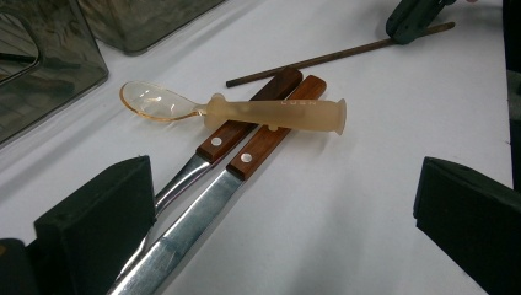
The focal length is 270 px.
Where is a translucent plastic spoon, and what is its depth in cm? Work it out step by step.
Pixel: (152, 101)
Edges: (122, 99), (345, 120)
Span in pixels = √((345 - 122)² + (120 - 99)²) = 224 px
Actual span ≈ 12.5 cm
Distance from the camera = focal length · actual span / span in pixels = 270 · 12.5 / 224 = 15.1 cm
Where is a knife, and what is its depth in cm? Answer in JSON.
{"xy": [164, 262], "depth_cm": 11.6}
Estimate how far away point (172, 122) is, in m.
0.17
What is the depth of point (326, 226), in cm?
13.2
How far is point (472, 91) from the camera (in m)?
0.21
